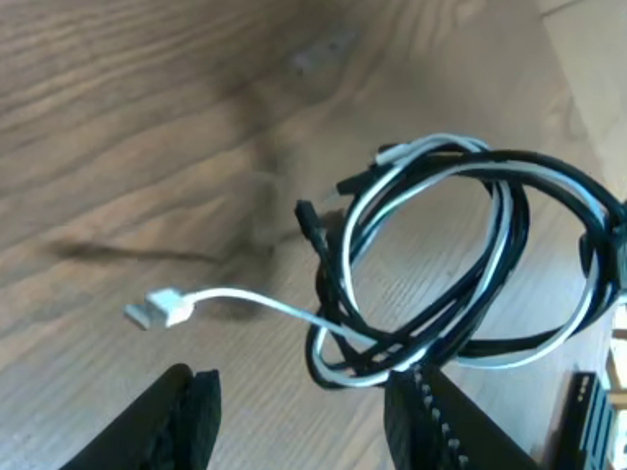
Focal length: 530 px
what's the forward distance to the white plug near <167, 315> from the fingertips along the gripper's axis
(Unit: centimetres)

12.2 centimetres

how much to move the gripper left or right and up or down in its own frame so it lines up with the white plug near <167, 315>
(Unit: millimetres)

left by 61 millimetres, down by 76 millimetres

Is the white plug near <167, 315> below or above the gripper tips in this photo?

above

